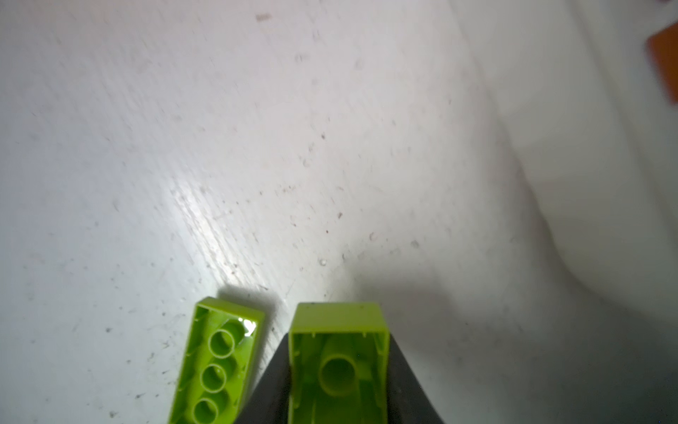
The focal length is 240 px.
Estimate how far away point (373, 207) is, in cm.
12.3
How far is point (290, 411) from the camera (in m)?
0.075
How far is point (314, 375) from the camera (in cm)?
8.1
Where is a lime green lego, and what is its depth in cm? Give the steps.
Pixel: (340, 336)
Edge pixels: (290, 363), (387, 364)
Size in pixels = √((387 − 290)² + (364 − 363)²) = 97 px
True size ≈ 3.1 cm
Depth = focal length × true size / size in pixels = 240 × 3.1 / 97 = 7.7 cm
